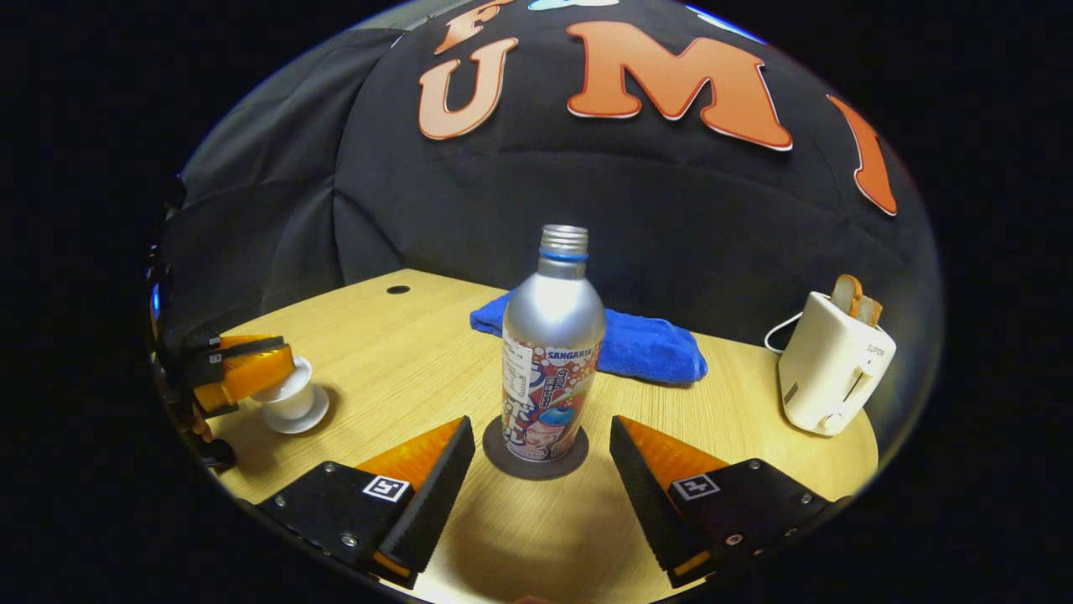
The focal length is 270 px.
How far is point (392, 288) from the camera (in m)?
0.477
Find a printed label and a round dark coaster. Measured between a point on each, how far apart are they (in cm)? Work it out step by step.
Printed label: at (551, 345), depth ≈ 10.9 cm
Round dark coaster: at (537, 470), depth ≈ 14.6 cm
Gap in the image plane ≈ 10.3 cm
Depth gap = 14.6 − 10.9 = 3.7 cm
Distance = √(gap in the image plane² + depth gap²) = √(10.3² + 3.7²) = 10.9 cm
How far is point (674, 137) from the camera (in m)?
0.231
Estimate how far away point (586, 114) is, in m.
0.263
